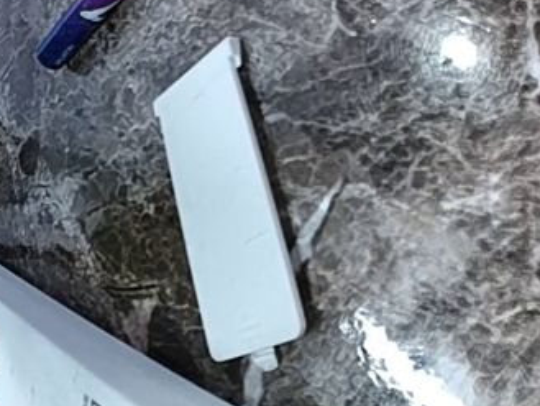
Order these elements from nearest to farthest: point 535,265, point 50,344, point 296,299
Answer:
1. point 535,265
2. point 296,299
3. point 50,344

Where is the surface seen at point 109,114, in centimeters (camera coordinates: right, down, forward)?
(-4.3, -2.4, 14.7)

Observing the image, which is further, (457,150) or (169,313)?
(169,313)

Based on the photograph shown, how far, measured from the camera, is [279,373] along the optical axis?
0.329 feet

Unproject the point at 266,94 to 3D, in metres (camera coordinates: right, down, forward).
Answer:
(0.000, -0.021, 0.108)

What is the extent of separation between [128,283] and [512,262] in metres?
0.092

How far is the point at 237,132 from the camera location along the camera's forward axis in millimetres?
108

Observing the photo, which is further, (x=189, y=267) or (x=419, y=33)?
(x=189, y=267)

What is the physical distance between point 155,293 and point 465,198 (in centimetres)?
7.6

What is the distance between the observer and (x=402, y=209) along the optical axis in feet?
0.286

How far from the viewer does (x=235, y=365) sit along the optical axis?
108 mm

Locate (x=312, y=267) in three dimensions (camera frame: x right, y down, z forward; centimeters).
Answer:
(0.8, 1.1, 9.8)

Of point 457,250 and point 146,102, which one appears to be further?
point 146,102

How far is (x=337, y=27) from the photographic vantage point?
9.8 centimetres

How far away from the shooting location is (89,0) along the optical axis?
0.142 metres

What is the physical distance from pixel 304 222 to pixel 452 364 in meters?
0.036

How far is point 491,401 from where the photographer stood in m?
0.074

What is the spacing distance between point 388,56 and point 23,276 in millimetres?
143

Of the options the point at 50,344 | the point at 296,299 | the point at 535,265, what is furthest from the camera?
the point at 50,344

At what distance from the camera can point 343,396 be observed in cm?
9.1

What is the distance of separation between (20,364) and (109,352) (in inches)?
1.29

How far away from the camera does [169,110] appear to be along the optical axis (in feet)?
0.402

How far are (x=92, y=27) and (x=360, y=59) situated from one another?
0.091 metres
